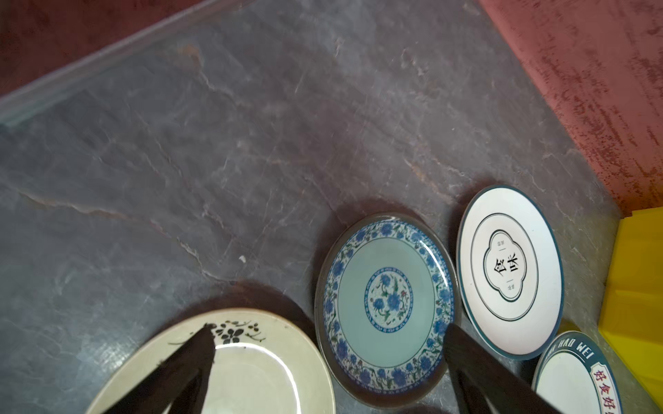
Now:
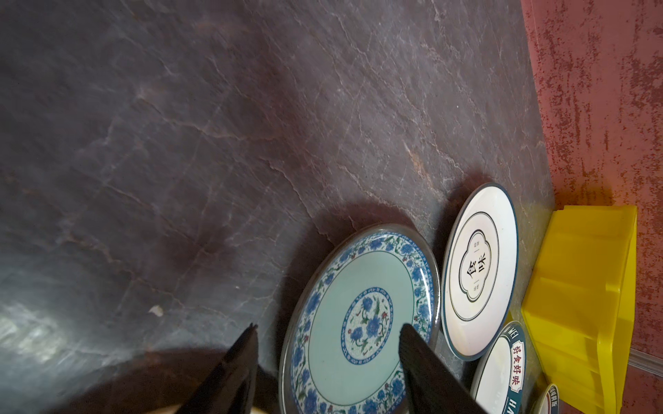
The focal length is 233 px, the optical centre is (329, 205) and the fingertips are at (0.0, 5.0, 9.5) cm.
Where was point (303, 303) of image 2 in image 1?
[328, 265]
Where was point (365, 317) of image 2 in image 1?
[385, 291]
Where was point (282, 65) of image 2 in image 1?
[309, 121]
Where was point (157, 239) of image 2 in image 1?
[244, 217]
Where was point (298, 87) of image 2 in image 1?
[319, 131]
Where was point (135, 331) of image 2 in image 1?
[232, 269]
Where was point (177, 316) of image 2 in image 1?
[253, 264]
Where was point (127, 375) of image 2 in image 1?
[227, 295]
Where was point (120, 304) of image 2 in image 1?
[225, 251]
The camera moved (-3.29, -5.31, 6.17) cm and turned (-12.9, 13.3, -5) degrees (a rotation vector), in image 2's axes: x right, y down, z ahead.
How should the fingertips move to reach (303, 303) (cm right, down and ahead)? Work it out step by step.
In image 1: (328, 265)
Lens distortion: small
Without the rotation = (328, 265) rotated by (12.9, -13.3, 5) degrees = (271, 209)
Disparity in y = 209 - 303 = -94 px
Pixels from centre = 209 - 205 = 4 px
Depth = (focal length × move down - pixels from centre × move ahead) / disparity = (233 × (-5.31) - 4 × 6.17) / (-94) = (-1237.23 - 24.68) / (-94) = -1261.91 / (-94) = 13.4 cm
Right of the camera ≈ -1.5 cm
Down from the camera ≈ 5.3 cm
Offset = (right, down, depth) - fingertips = (-1.5, 5.3, 13.4) - (0.0, 5.0, 9.5) = (-1.5, 0.3, 3.9) cm
Would the fingertips close on that exact spot? no
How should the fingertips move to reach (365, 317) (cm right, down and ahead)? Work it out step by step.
In image 1: (385, 291)
Lens distortion: small
Without the rotation = (385, 291) rotated by (12.9, -13.3, 5) degrees = (323, 236)
Disparity in y = 236 - 317 = -81 px
Pixels from centre = 236 - 205 = 31 px
Depth = (focal length × move down - pixels from centre × move ahead) / disparity = (233 × (-5.31) - 31 × 6.17) / (-81) = (-1237.23 - 191.27) / (-81) = -1428.5 / (-81) = 17.6 cm
Right of the camera ≈ 2.8 cm
Down from the camera ≈ 8.0 cm
Offset = (right, down, depth) - fingertips = (2.8, 8.0, 17.6) - (0.0, 5.0, 9.5) = (2.8, 3.0, 8.1) cm
Would the fingertips close on that exact spot? no
